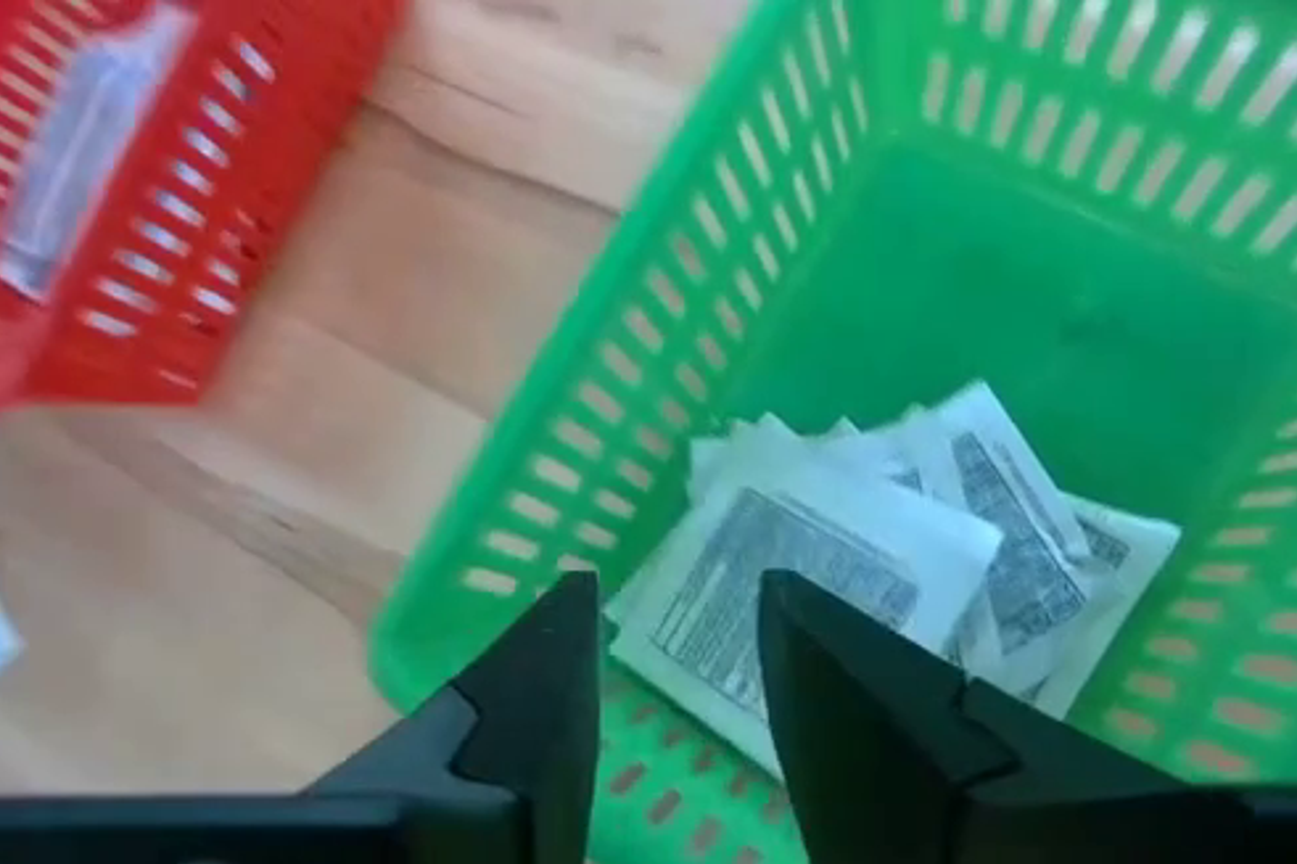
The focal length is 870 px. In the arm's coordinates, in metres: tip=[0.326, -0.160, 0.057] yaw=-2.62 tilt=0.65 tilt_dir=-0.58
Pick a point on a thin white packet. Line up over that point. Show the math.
Thin white packet: at (817, 519)
Where the gripper would land: (762, 631)
Error right in the image ≈ 0.011 m
Error up in the image ≈ 0.019 m
Image right, in the arm's axes = (cos(yaw), sin(yaw)) = (cos(-2.62), sin(-2.62)) = (-0.867, -0.498)
Image up, in the arm's axes = (-sin(yaw), cos(yaw)) = (0.498, -0.867)
Move = error right × image right + error up × image up = 0.011 × (-0.867, -0.498) + 0.019 × (0.498, -0.867) = (0.000, -0.022) m
Target = tip + move = (0.326, -0.160) + (0.000, -0.022) = (0.326, -0.182) m
Length of the move = √(0.000² + (-0.022)²) = 0.022 m
Already lined up (within 0.02 m)? 0.022 ≥ 0.02, so no
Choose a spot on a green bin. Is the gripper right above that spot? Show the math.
Green bin: at (1105, 202)
Where the gripper would land: (762, 631)
Error right in the image ≈ 0.065 m
Error up in the image ≈ 0.078 m
Image right, in the arm's axes = (cos(yaw), sin(yaw)) = (cos(-2.62), sin(-2.62)) = (-0.867, -0.498)
Image up, in the arm's axes = (-sin(yaw), cos(yaw)) = (0.498, -0.867)
Move = error right × image right + error up × image up = 0.065 × (-0.867, -0.498) + 0.078 × (0.498, -0.867) = (-0.018, -0.100) m
Target = tip + move = (0.326, -0.160) + (-0.018, -0.100) = (0.308, -0.260) m
Length of the move = √((-0.018)² + (-0.100)²) = 0.102 m
Lined up (within 0.02 m)? 0.102 ≥ 0.02, so no
